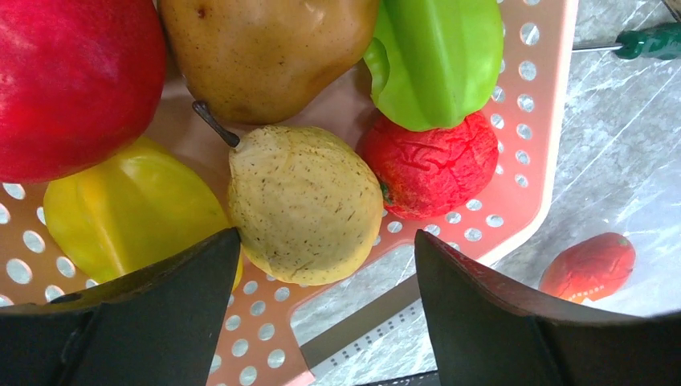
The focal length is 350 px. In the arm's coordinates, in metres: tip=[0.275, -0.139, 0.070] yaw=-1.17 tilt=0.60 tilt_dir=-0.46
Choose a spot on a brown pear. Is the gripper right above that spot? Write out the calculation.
Brown pear: pixel (265, 49)
Spot straight below the gripper: (325, 235)
Error right in the image ≈ -0.019 m
Error up in the image ≈ 0.075 m
Image right, in the arm's axes = (cos(yaw), sin(yaw)) = (cos(-1.17), sin(-1.17)) = (0.390, -0.921)
Image up, in the arm's axes = (-sin(yaw), cos(yaw)) = (0.921, 0.390)
Move = error right * image right + error up * image up = -0.019 * (0.390, -0.921) + 0.075 * (0.921, 0.390) = (0.062, 0.047) m
Target = tip + move = (0.275, -0.139) + (0.062, 0.047) = (0.337, -0.092) m
Length of the move = sqrt(0.062^2 + 0.047^2) = 0.078 m
Lined up (within 0.02 m)? 0.078 >= 0.02, so no
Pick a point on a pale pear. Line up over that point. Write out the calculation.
Pale pear: pixel (304, 205)
Spot straight below the gripper: (325, 235)
Error right in the image ≈ -0.012 m
Error up in the image ≈ 0.023 m
Image right, in the arm's axes = (cos(yaw), sin(yaw)) = (cos(-1.17), sin(-1.17)) = (0.390, -0.921)
Image up, in the arm's axes = (-sin(yaw), cos(yaw)) = (0.921, 0.390)
Move = error right * image right + error up * image up = -0.012 * (0.390, -0.921) + 0.023 * (0.921, 0.390) = (0.017, 0.020) m
Target = tip + move = (0.275, -0.139) + (0.017, 0.020) = (0.292, -0.119) m
Length of the move = sqrt(0.017^2 + 0.020^2) = 0.026 m
Already lined up (within 0.02 m)? 0.026 >= 0.02, so no
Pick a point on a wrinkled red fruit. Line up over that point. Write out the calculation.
Wrinkled red fruit: pixel (434, 164)
Spot straight below the gripper: (325, 235)
Error right in the image ≈ 0.054 m
Error up in the image ≈ 0.024 m
Image right, in the arm's axes = (cos(yaw), sin(yaw)) = (cos(-1.17), sin(-1.17)) = (0.390, -0.921)
Image up, in the arm's axes = (-sin(yaw), cos(yaw)) = (0.921, 0.390)
Move = error right * image right + error up * image up = 0.054 * (0.390, -0.921) + 0.024 * (0.921, 0.390) = (0.043, -0.040) m
Target = tip + move = (0.275, -0.139) + (0.043, -0.040) = (0.318, -0.179) m
Length of the move = sqrt(0.043^2 + (-0.040)^2) = 0.059 m
Already lined up (within 0.02 m)? 0.059 >= 0.02, so no
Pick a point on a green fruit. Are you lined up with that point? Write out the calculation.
Green fruit: pixel (437, 60)
Spot straight below the gripper: (325, 235)
Error right in the image ≈ 0.039 m
Error up in the image ≈ 0.071 m
Image right, in the arm's axes = (cos(yaw), sin(yaw)) = (cos(-1.17), sin(-1.17)) = (0.390, -0.921)
Image up, in the arm's axes = (-sin(yaw), cos(yaw)) = (0.921, 0.390)
Move = error right * image right + error up * image up = 0.039 * (0.390, -0.921) + 0.071 * (0.921, 0.390) = (0.081, -0.008) m
Target = tip + move = (0.275, -0.139) + (0.081, -0.008) = (0.356, -0.147) m
Length of the move = sqrt(0.081^2 + (-0.008)^2) = 0.081 m
Lined up (within 0.02 m)? 0.081 >= 0.02, so no
